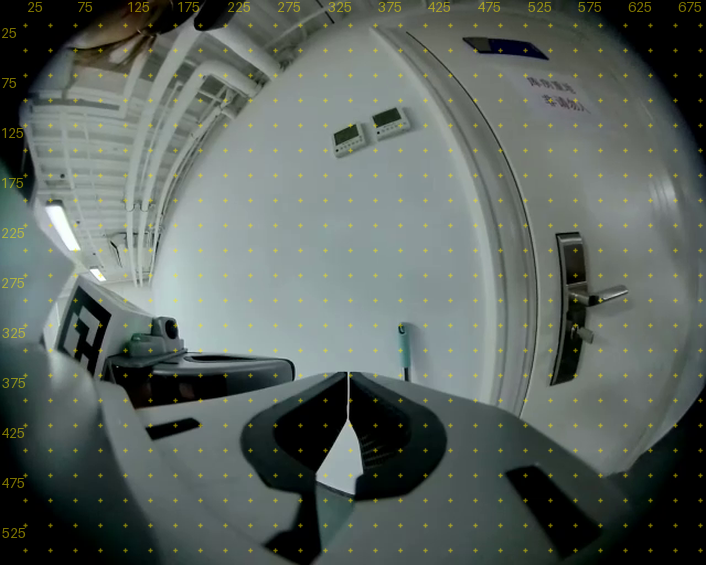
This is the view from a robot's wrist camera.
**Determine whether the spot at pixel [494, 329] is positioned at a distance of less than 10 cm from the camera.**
No

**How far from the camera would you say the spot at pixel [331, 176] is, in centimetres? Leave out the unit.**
39.9

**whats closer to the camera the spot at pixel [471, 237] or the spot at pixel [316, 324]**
spot at pixel [471, 237]

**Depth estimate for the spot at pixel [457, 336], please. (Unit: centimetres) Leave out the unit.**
31.4

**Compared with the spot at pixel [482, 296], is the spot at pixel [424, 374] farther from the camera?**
Yes

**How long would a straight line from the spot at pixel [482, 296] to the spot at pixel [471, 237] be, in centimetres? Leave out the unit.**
12.0

